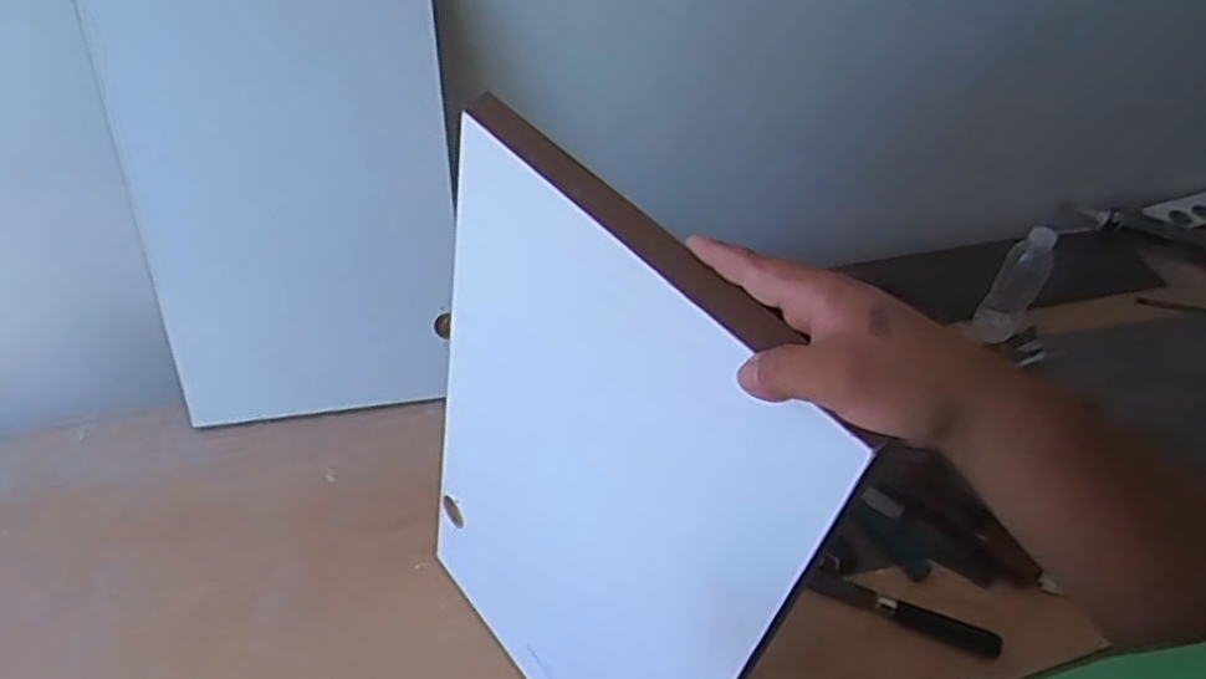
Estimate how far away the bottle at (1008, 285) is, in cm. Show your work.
Edge pixels: (1049, 227), (986, 342)
Real span ≈ 17.8 cm
Apparent span = √((1049 − 986)² + (342 − 227)²) = 131 px
Focal length ≈ 800 px
Depth = focal length × real span ÷ apparent span = 800 × 17.8 ÷ 131 = 108.7 cm
